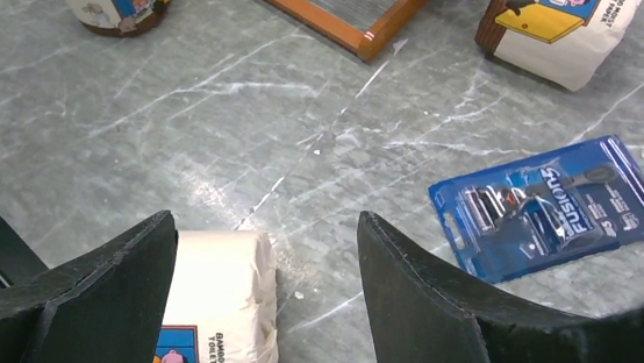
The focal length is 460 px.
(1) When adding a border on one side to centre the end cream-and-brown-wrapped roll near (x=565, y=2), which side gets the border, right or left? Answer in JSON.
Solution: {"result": "right"}
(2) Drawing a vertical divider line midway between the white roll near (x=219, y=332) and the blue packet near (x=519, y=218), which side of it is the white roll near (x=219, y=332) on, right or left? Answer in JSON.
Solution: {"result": "left"}
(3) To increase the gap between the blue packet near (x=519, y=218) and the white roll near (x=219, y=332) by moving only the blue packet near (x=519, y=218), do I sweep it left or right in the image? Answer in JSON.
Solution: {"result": "right"}
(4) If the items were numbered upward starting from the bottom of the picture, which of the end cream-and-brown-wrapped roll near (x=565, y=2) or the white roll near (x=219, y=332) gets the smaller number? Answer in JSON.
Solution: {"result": "the white roll"}
